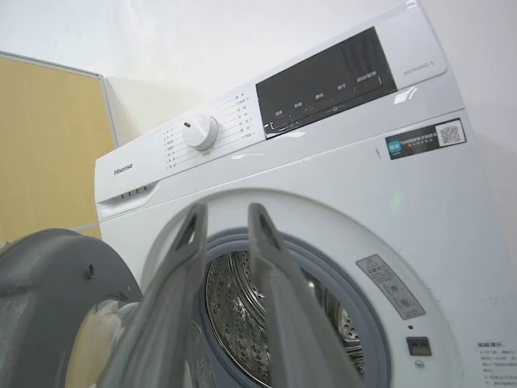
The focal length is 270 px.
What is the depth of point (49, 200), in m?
0.935
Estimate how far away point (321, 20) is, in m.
0.667
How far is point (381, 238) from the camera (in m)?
0.290
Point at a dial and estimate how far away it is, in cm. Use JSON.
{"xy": [200, 132], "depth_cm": 38.9}
